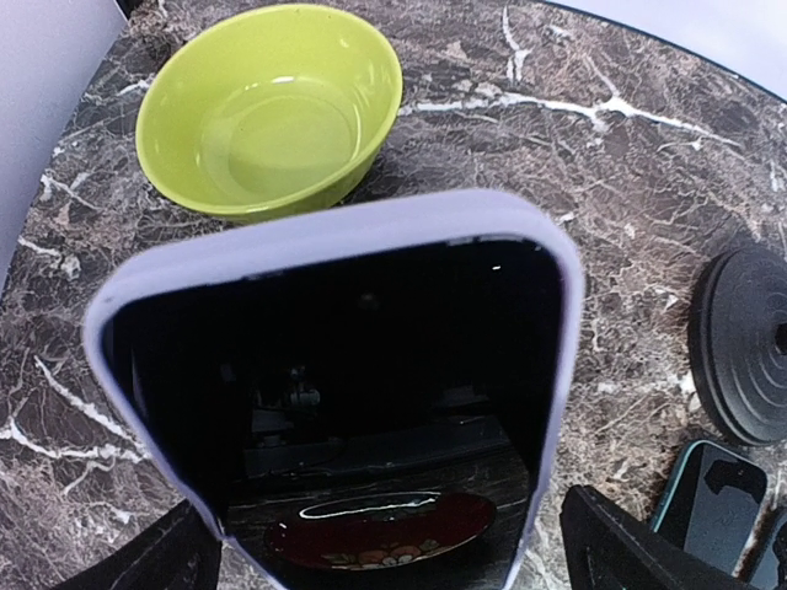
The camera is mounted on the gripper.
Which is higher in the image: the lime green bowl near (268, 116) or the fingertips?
The lime green bowl near (268, 116)
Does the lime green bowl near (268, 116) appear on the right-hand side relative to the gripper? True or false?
False
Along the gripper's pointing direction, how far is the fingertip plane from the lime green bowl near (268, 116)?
Around 14.9 cm
